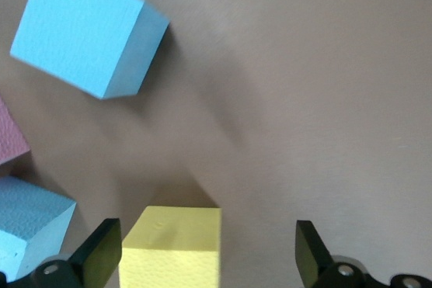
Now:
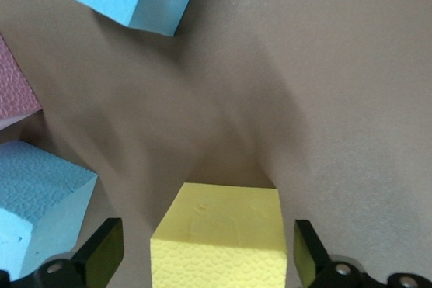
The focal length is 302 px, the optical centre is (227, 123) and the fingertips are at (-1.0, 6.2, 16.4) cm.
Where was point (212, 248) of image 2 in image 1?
[164, 252]
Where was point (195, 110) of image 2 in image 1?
[154, 149]
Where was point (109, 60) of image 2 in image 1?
[86, 111]
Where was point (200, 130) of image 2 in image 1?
[158, 165]
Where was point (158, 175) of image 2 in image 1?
[125, 201]
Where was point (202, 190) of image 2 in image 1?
[160, 211]
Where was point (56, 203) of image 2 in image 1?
[44, 226]
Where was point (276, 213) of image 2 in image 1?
[216, 225]
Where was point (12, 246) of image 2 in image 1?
[9, 260]
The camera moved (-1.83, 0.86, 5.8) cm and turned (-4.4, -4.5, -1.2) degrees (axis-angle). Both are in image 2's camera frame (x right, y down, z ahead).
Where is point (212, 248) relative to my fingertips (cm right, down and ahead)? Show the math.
In image 1: (164, 252)
Lens distortion: small
Without the rotation = (164, 252) rotated by (4.4, 4.5, 1.2) degrees = (188, 223)
Shift in y = 223 - 248 = -25 px
Pixels from centre = 223 - 123 = 100 px
Depth = (focal length × move down - pixels from centre × move ahead) / shift = (302 × 0.86 - 100 × 5.8) / (-25) = (259.72 - 580) / (-25) = -320.28 / (-25) = 12.8 cm
Right of the camera = (x - centre x) × depth / focal length = (212 - 227) × 12.8 / 302 = -0.6 cm
Down from the camera = (y - centre y) × depth / focal length = (248 - 123) × 12.8 / 302 = 5.3 cm
Offset = (right, down, depth) - fingertips = (-0.6, 5.3, 12.8) - (-1.0, 6.2, 16.4) = (0.4, -0.9, -3.6) cm
Between the fingers? maybe
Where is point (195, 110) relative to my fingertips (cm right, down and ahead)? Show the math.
In image 1: (154, 149)
Lens distortion: small
Without the rotation = (154, 149) rotated by (4.4, 4.5, 1.2) degrees = (179, 124)
Shift in x = 179 - 195 = -16 px
Pixels from centre = 179 - 227 = -48 px
Depth = (focal length × move right - pixels from centre × move ahead) / shift = (302 × (-1.83) - (-48) × 5.8) / (-16) = (-552.66 - (-278.4)) / (-16) = -274.26 / (-16) = 17.1 cm
Right of the camera = (x - centre x) × depth / focal length = (195 - 227) × 17.1 / 302 = -1.8 cm
Down from the camera = (y - centre y) × depth / focal length = (110 - 123) × 17.1 / 302 = -0.7 cm
Offset = (right, down, depth) - fingertips = (-1.8, -0.7, 17.1) - (-1.0, 6.2, 16.4) = (-0.8, -6.9, 0.7) cm
Between the fingers? no
